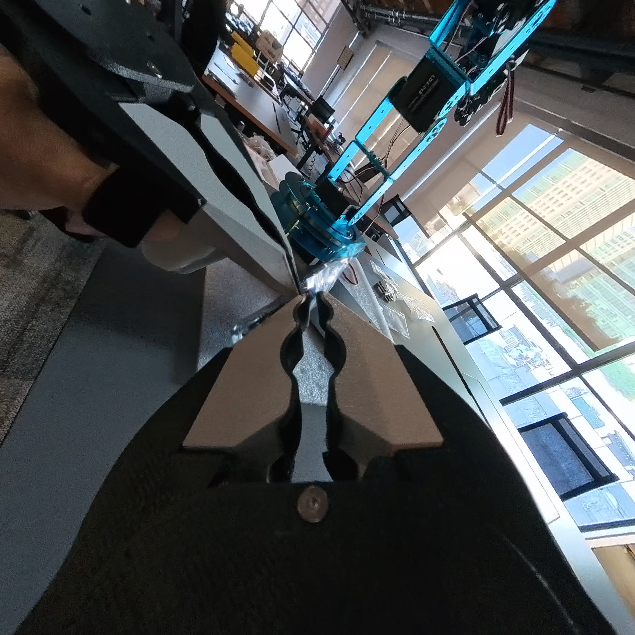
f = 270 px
[INFO] 3D dist the spot at pixel <10, 543> to the spot at pixel <477, 157>: 542 cm.
[INFO] the spot at pixel <51, 302> camera distance: 100 cm.
[INFO] the spot at pixel <632, 568> observed depth: 174 cm.
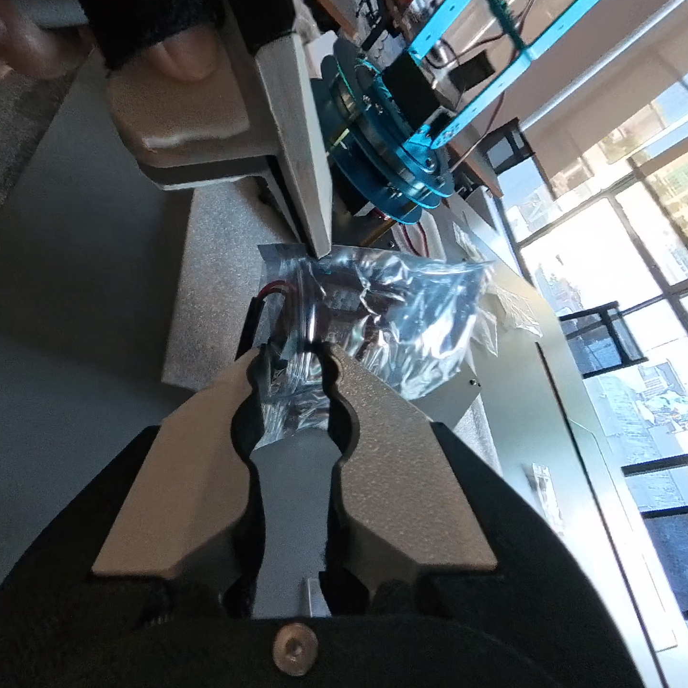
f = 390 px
[INFO] 3D dist the spot at pixel <651, 60> to the spot at pixel <280, 361>: 539 cm.
[INFO] the spot at pixel <1, 503> camera distance: 10 cm.
[INFO] the spot at pixel <215, 608> observed depth: 5 cm.
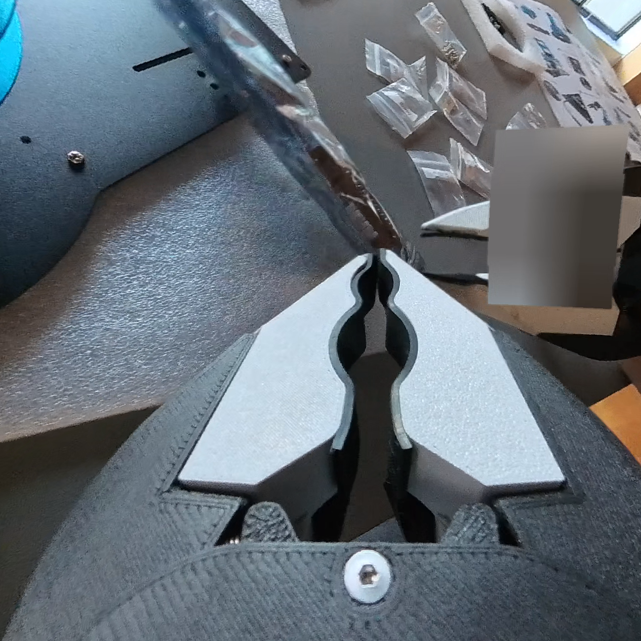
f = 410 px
[INFO] 3D dist the spot at pixel <272, 116> to the spot at pixel <224, 182>: 6 cm.
[INFO] the spot at pixel <272, 116> camera distance: 14 cm.
[INFO] the spot at pixel <255, 377> observed depth: 9 cm.
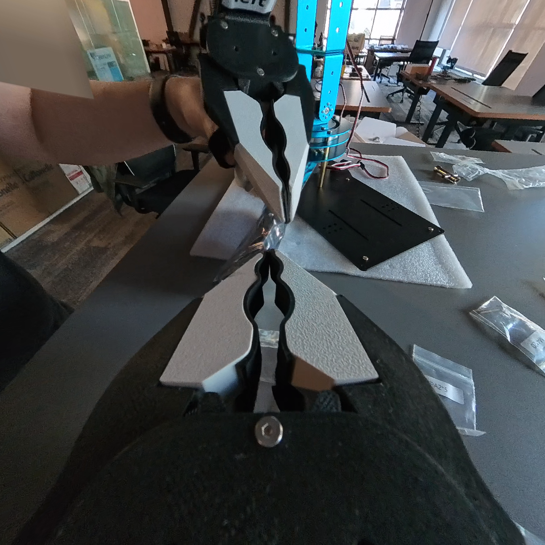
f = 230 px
[INFO] 3D dist the spot at pixel <481, 137> to the spot at pixel <519, 471>: 278 cm.
[INFO] the spot at pixel <362, 112> camera distance: 202 cm.
[INFO] the spot at pixel <481, 137> observed depth: 196 cm.
